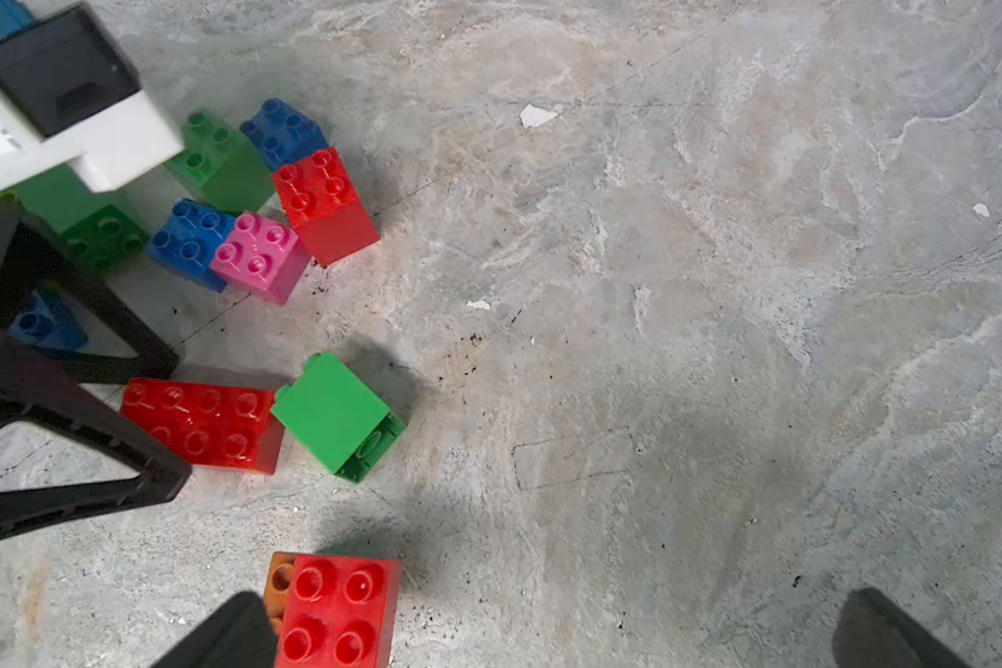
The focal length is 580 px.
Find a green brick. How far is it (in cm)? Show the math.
Pixel: (335, 416)
Endpoints: (297, 379), (379, 459)
Size in the image = √((379 − 297)² + (459 − 379)²) = 115 px
Physical size ≈ 5.0 cm
Distance = focal length × physical size / size in the image = 580 × 5.0 / 115 = 25.2 cm
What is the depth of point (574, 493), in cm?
25.5
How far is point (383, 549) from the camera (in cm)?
24.4
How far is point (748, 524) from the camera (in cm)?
25.2
